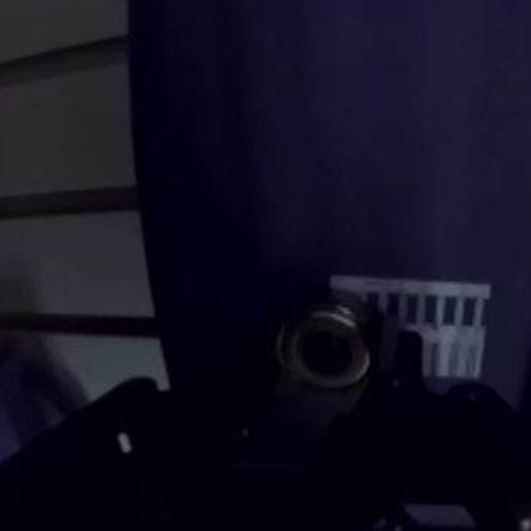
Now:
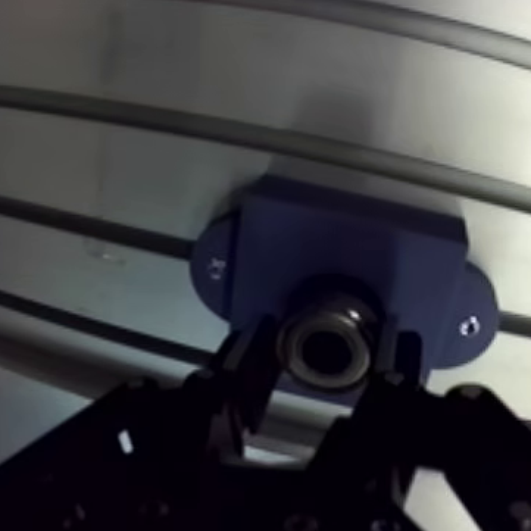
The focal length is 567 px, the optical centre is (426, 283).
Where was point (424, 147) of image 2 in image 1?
out of view
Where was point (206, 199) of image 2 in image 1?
out of view
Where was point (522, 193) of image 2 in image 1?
[50, 315]
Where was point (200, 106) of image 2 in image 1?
out of view
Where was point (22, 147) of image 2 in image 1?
out of view
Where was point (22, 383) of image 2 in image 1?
out of view
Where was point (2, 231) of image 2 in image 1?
out of view
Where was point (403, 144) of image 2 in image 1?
out of view
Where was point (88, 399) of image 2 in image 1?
out of view
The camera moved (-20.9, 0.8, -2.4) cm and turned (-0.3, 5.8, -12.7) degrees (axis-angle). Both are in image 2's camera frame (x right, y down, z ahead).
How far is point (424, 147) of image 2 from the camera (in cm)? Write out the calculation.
Same point in image 1: out of view, so can't triangulate
Depth by eye ≈ 19.0 cm
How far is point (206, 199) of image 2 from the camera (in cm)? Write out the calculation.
Same point in image 1: out of view, so can't triangulate
Depth by eye ≈ 19.8 cm
